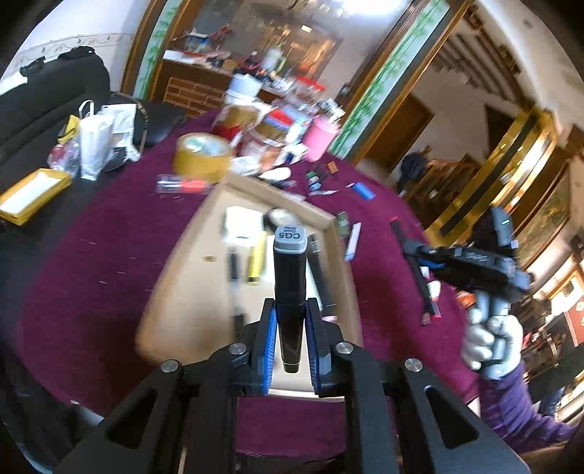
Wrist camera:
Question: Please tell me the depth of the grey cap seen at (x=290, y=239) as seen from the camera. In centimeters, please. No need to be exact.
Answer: 10cm

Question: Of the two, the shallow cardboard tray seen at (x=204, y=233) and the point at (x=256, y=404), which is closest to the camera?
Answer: the point at (x=256, y=404)

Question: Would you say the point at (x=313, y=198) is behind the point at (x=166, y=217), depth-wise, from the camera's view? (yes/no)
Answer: yes

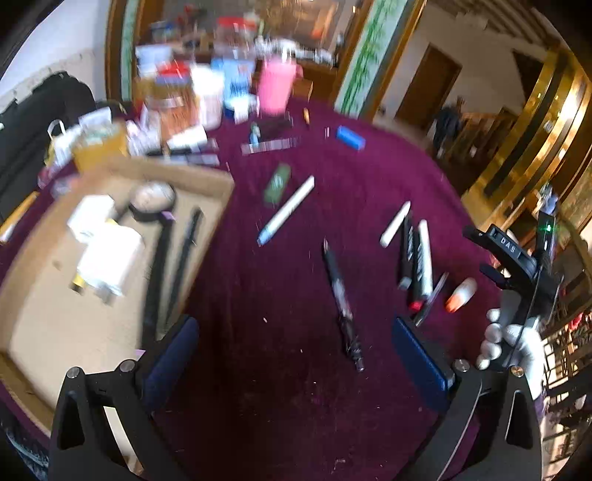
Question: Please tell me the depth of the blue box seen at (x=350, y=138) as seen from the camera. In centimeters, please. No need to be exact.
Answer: 48cm

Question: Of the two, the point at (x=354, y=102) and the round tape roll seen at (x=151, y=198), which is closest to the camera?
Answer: the round tape roll seen at (x=151, y=198)

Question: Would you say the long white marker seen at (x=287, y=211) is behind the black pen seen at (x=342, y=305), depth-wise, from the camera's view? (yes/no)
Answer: yes

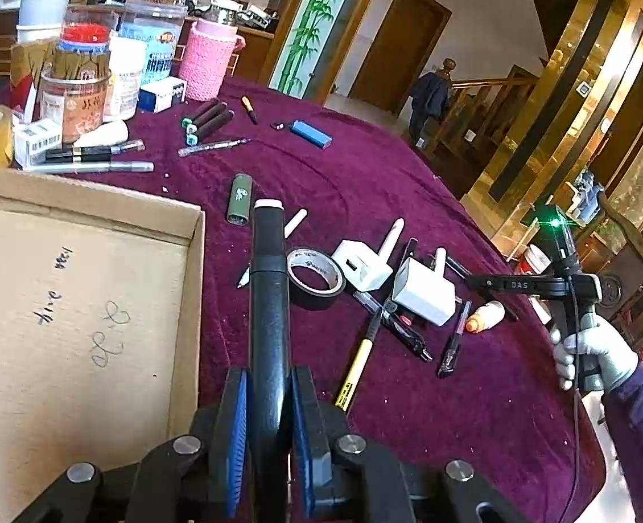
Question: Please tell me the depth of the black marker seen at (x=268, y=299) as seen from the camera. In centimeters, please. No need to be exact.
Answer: 12cm

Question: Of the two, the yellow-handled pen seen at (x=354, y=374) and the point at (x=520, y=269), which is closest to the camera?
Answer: the yellow-handled pen seen at (x=354, y=374)

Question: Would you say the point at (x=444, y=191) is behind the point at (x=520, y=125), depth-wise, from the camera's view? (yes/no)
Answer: no

